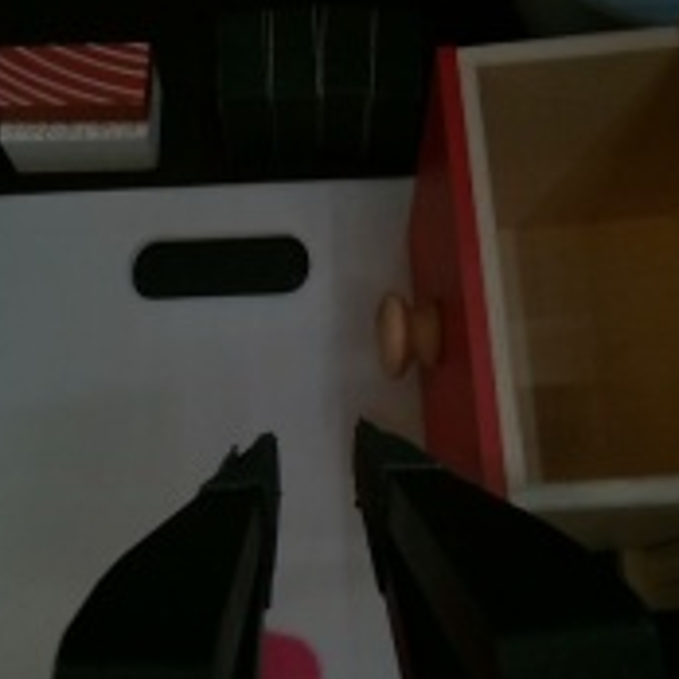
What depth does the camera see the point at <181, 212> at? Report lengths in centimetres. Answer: Roughly 26.2 centimetres
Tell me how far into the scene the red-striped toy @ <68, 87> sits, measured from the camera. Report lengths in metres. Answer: Roughly 0.250 metres
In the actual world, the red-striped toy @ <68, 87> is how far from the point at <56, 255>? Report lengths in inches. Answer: Roughly 2.1 inches
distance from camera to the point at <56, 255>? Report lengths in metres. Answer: Roughly 0.255 metres
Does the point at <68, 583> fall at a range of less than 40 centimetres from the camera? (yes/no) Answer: Yes
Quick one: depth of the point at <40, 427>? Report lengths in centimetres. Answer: Roughly 23.5 centimetres
